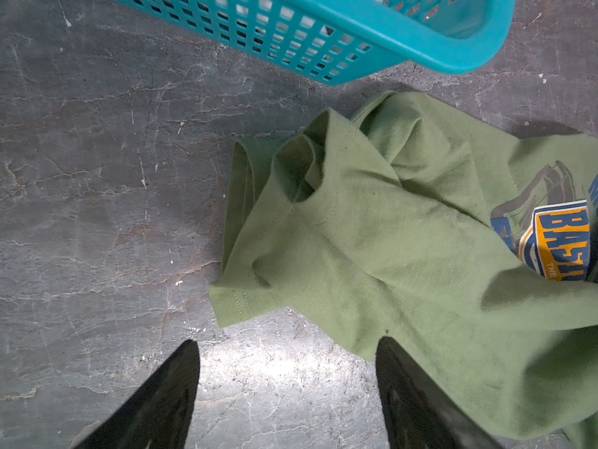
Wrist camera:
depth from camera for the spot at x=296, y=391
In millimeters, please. 203
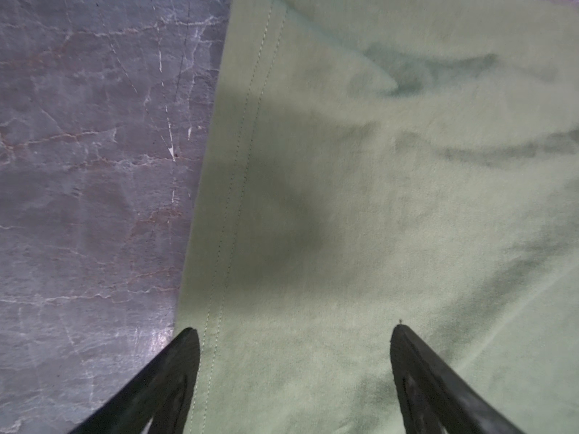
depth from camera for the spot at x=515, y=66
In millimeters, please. 130
